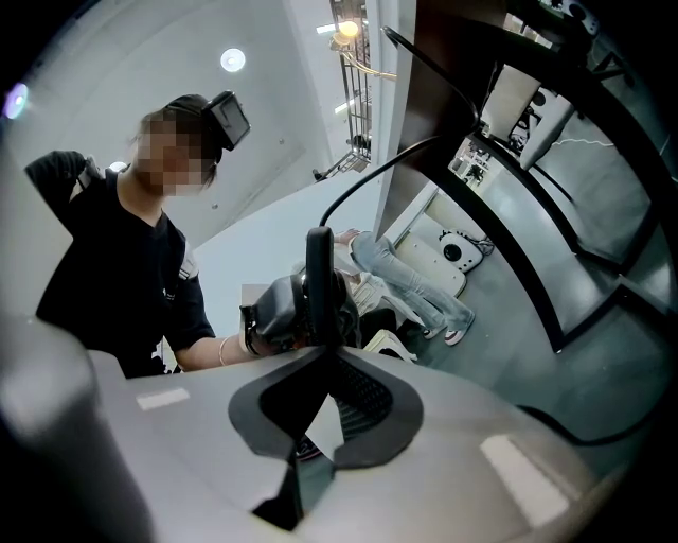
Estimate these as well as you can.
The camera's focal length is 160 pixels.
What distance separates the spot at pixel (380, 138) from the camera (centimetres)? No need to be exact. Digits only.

318

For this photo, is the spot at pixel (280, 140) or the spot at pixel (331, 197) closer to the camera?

spot at pixel (331, 197)

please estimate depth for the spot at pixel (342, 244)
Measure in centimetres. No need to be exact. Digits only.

113

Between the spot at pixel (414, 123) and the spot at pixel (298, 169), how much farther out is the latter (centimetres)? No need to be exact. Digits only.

550

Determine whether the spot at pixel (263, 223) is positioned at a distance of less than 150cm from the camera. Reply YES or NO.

NO

